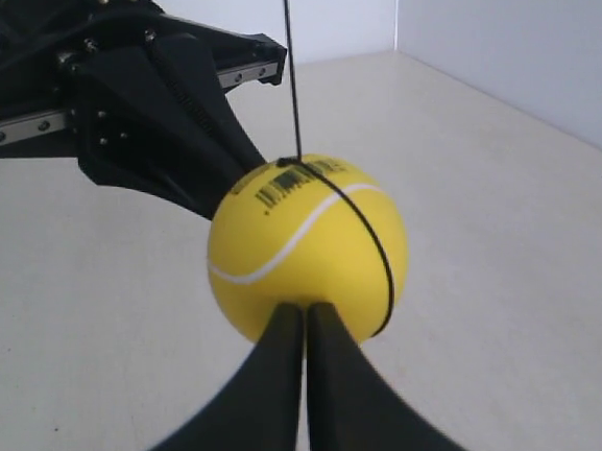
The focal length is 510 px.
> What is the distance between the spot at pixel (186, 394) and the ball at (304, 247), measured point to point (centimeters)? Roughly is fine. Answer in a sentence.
distance from the spot at pixel (186, 394) to the ball at (304, 247) is roughly 22 cm
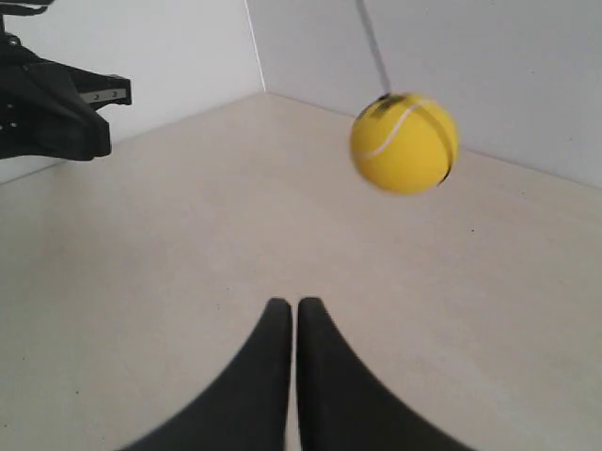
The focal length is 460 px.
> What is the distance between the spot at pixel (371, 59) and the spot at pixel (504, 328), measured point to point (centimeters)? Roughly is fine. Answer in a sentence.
distance from the spot at pixel (371, 59) to the spot at pixel (504, 328) is roughly 50 cm
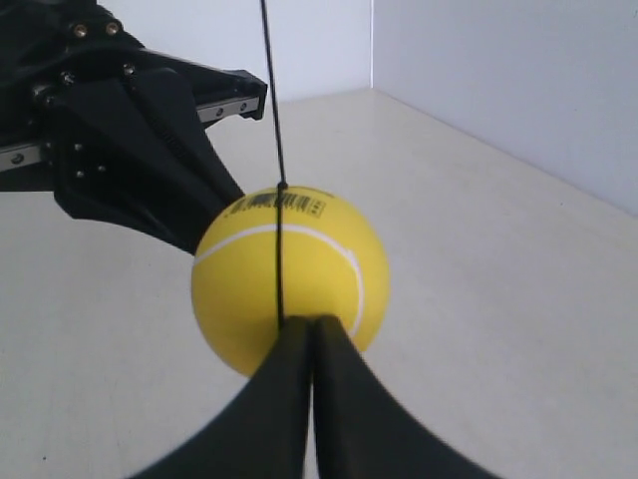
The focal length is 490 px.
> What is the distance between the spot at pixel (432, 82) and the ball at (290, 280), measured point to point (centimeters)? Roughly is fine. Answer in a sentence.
distance from the spot at pixel (432, 82) to the ball at (290, 280) is roughly 74 cm
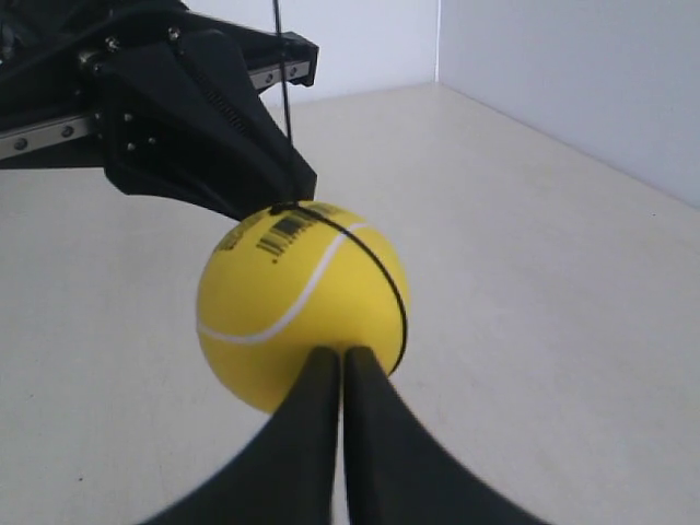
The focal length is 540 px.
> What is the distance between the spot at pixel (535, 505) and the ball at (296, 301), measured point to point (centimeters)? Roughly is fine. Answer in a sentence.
distance from the spot at pixel (535, 505) to the ball at (296, 301) is roughly 20 cm
